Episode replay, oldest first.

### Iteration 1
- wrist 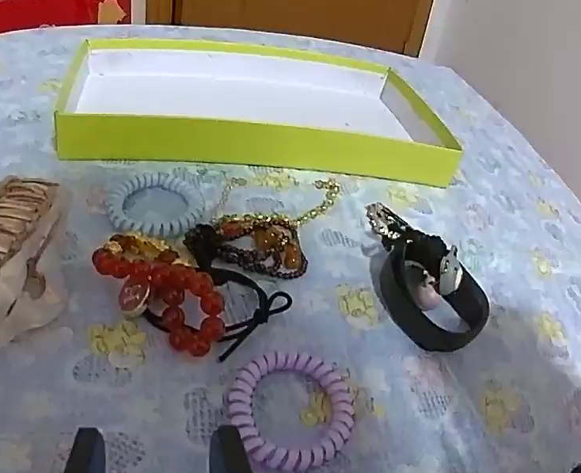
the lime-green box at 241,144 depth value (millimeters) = 304
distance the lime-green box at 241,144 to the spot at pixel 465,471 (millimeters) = 223
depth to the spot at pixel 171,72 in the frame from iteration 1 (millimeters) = 407
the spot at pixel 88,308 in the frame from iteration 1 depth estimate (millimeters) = 201

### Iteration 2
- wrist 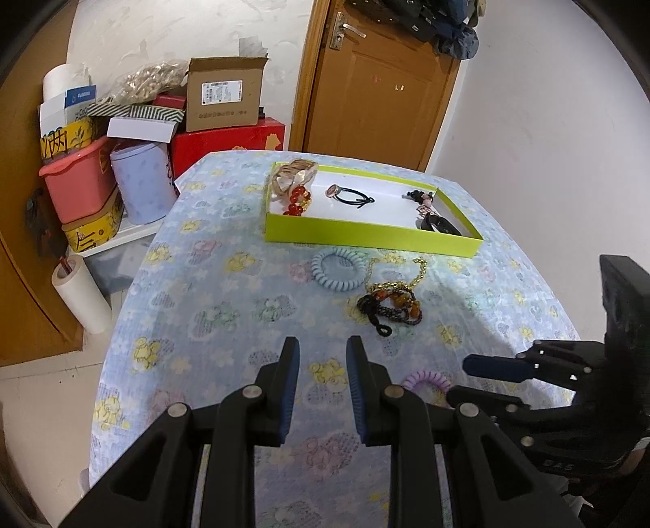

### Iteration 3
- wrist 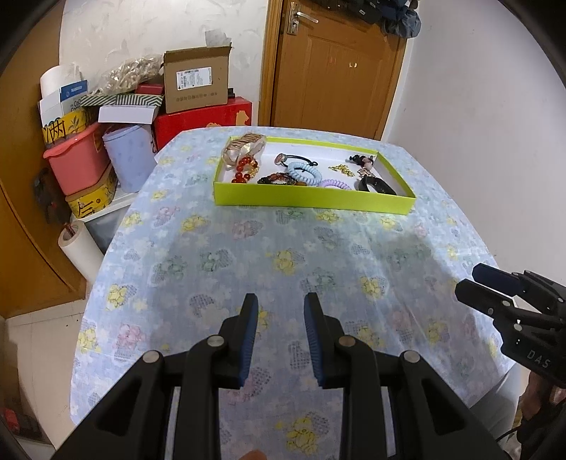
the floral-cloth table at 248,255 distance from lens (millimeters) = 215
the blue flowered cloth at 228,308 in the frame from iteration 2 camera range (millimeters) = 188
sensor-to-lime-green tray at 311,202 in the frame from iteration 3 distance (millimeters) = 267
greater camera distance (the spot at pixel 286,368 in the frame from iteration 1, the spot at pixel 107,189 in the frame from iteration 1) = spot at pixel 107,189 in the frame from iteration 1
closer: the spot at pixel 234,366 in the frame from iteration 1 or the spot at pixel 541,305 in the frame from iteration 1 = spot at pixel 234,366 in the frame from iteration 1
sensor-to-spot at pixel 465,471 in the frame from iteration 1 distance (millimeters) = 185
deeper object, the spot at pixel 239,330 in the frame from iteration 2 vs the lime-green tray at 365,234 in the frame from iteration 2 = lime-green tray at 365,234 in the frame from iteration 2
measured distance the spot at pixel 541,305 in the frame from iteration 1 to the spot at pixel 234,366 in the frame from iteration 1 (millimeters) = 210
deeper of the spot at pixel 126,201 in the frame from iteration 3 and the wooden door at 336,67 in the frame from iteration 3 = wooden door at 336,67 in the frame from iteration 3
